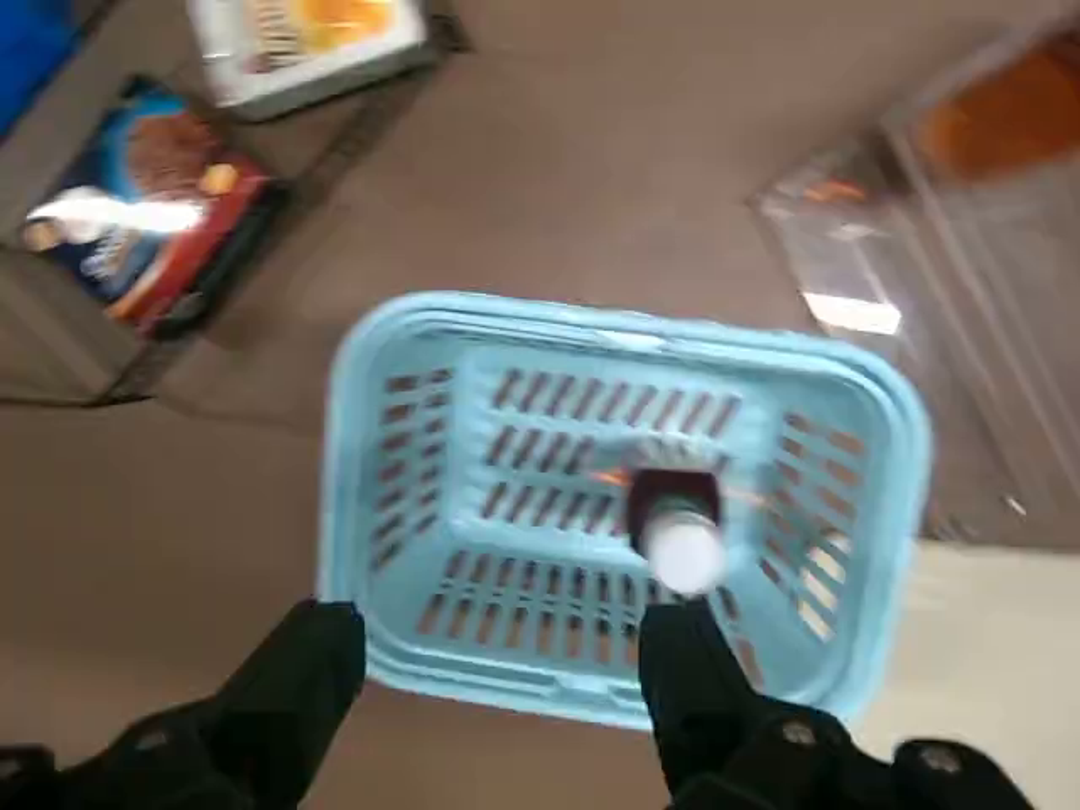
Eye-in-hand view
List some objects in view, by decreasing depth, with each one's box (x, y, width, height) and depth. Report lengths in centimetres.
light blue plastic basket: [319, 294, 611, 433], 54.5 cm
clear plastic container: [753, 17, 327, 531], 48.9 cm
snack package: [22, 78, 263, 260], 47.7 cm
white and yellow box: [189, 0, 243, 120], 46.8 cm
small bottle with white cap: [626, 467, 100, 130], 34.4 cm
snack package: [916, 30, 164, 152], 31.7 cm

